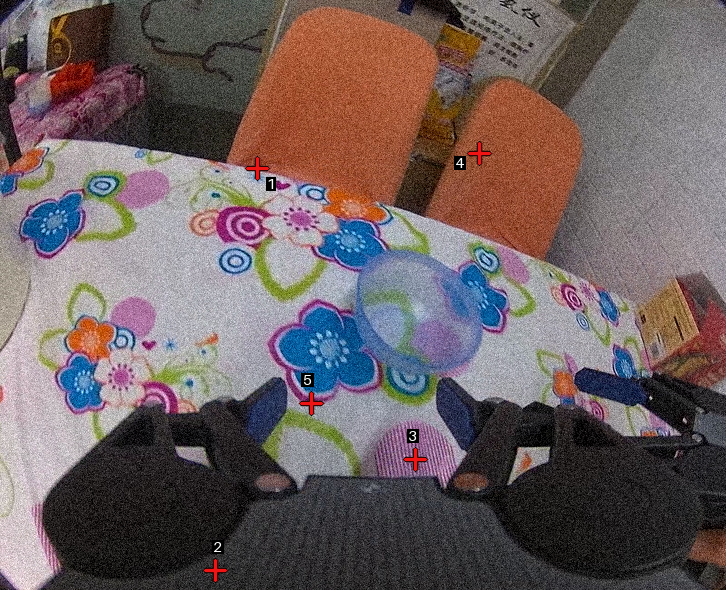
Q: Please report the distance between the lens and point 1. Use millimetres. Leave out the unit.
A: 698
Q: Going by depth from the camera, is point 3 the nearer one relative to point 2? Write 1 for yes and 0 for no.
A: 0
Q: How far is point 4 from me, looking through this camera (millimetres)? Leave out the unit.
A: 728
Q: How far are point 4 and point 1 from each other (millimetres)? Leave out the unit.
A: 523
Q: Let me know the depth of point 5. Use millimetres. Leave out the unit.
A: 217
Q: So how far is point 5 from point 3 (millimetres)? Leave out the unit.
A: 82
